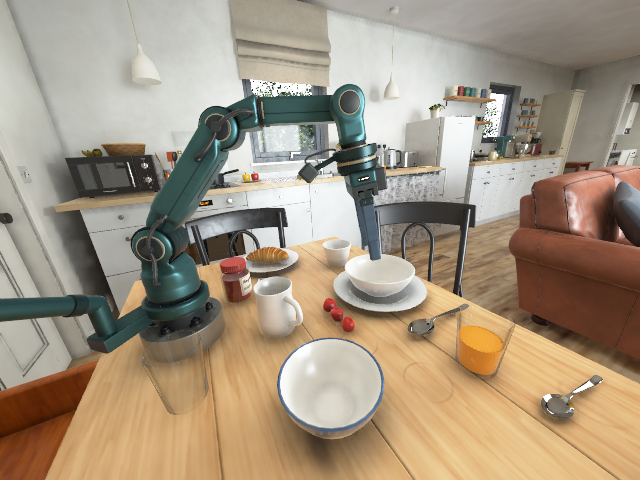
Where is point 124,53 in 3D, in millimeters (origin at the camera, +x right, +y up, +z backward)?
(-1414, 1349, -1731)

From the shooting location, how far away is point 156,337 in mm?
427

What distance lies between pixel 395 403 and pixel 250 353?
0.257 meters

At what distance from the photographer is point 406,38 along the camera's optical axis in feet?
9.055

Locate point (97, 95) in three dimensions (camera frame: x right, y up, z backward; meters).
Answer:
(-1.603, 1.041, -1.723)

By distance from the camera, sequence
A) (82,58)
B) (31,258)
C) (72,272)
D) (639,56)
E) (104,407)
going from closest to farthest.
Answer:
(104,407)
(31,258)
(72,272)
(82,58)
(639,56)

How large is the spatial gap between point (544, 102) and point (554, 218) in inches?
189.16

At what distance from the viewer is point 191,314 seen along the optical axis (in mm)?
453

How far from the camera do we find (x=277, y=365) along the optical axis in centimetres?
41.1

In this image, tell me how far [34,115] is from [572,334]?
3.522 metres

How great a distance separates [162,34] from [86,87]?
668 millimetres

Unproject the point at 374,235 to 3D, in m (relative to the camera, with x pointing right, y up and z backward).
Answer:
(0.088, 0.007, -0.387)

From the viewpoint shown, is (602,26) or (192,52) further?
(602,26)

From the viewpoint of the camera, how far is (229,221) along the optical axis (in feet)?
3.281

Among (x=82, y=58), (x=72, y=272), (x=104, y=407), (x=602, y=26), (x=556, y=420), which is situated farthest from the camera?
(x=602, y=26)

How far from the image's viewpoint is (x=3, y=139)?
1144 mm

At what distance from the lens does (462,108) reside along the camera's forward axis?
3.485 m

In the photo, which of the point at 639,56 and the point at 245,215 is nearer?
the point at 245,215

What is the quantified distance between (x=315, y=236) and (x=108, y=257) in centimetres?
149.5

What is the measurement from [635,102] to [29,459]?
1047.3cm

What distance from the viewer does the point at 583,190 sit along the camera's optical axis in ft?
4.212

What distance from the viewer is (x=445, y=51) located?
306.9cm

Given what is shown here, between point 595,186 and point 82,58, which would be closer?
point 595,186
